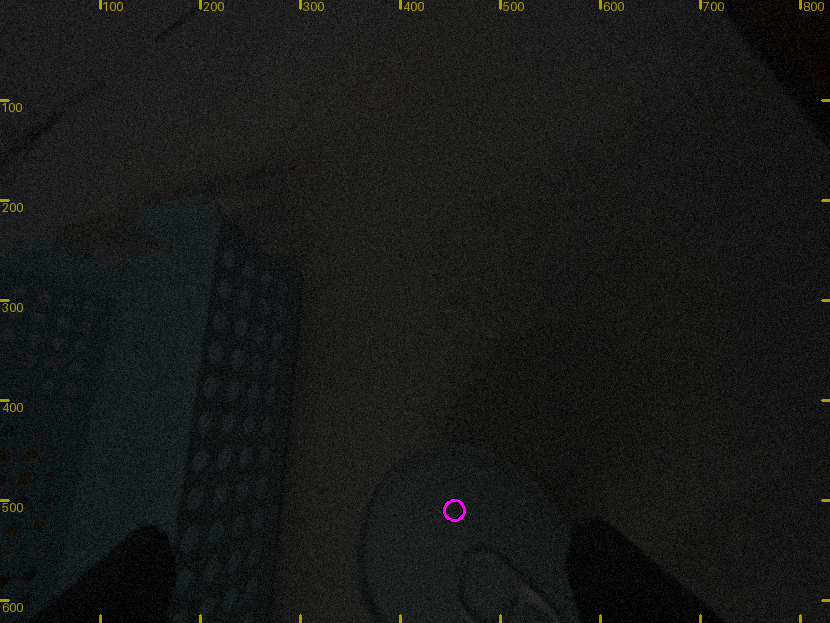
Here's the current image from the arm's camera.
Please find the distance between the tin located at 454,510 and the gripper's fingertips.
Approx. 62 mm
